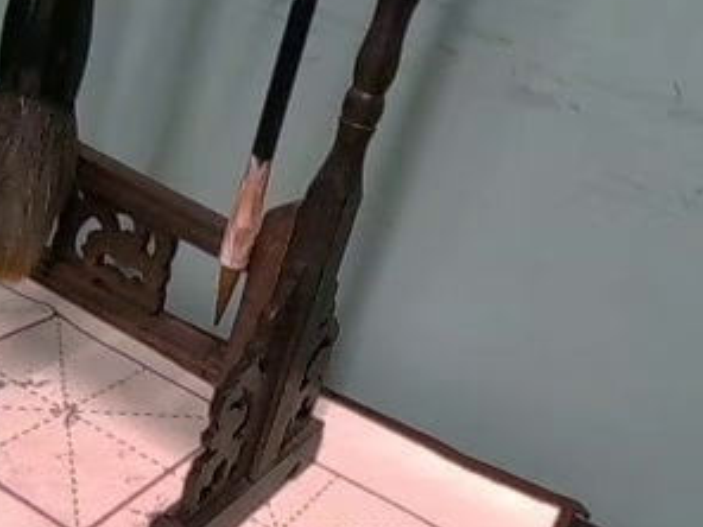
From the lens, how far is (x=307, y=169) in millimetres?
441

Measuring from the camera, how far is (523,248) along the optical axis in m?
0.413

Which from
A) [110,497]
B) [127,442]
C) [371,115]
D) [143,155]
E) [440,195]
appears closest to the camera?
[371,115]

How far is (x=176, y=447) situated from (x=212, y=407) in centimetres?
8.9

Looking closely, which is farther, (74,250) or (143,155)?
(143,155)

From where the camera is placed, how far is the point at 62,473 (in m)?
0.353

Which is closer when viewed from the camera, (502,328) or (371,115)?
(371,115)

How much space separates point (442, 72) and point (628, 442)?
0.186m

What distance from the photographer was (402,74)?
1.364 ft

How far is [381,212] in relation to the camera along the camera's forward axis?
0.434 metres

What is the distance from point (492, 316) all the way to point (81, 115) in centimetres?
22.3

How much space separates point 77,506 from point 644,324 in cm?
24.1

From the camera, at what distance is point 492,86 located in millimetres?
402

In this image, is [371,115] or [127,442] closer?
[371,115]

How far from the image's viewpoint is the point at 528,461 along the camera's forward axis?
43.3 cm

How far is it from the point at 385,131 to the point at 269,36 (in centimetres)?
6.8

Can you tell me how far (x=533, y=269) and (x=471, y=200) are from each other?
0.135 feet

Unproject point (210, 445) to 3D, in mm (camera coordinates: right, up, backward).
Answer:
(-45, -59, -308)

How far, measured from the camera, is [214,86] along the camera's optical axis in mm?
452

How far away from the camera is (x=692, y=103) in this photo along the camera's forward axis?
373 mm

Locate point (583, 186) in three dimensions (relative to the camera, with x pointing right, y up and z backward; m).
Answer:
(0.100, 0.033, -0.397)

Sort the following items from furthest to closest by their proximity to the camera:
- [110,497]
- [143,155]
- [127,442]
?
[143,155], [127,442], [110,497]

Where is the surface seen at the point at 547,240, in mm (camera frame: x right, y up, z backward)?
(87, 10, -408)
